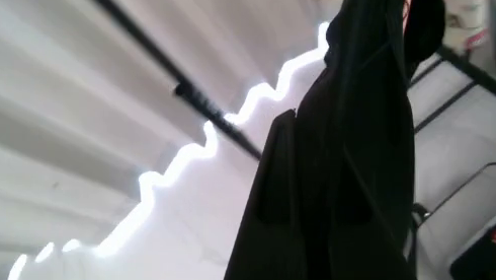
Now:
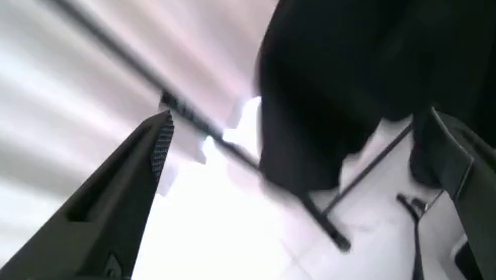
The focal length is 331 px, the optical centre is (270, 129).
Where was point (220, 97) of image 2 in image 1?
[226, 81]
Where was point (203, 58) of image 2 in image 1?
[214, 40]
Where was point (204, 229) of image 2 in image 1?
[201, 212]
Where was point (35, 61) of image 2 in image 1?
[42, 31]
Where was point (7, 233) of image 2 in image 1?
[3, 201]
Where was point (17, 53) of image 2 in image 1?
[23, 21]
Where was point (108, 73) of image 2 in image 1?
[116, 48]
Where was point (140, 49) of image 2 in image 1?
[150, 26]
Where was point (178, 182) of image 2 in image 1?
[177, 162]
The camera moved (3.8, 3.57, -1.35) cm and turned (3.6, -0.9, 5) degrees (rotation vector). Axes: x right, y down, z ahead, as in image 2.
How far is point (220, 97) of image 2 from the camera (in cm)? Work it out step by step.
Match in image 1: (226, 81)
Lens distortion: small
With the camera's turn undone = (226, 81) rotated by (-3.6, 0.9, -5) degrees = (228, 106)
Parallax in y = 106 − 97 = 9 px, too small to triangulate
Depth by eye ≈ 134.2 cm
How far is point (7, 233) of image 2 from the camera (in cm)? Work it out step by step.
Match in image 1: (3, 201)
Lens distortion: too large to triangulate
Depth by eye ≈ 112.8 cm
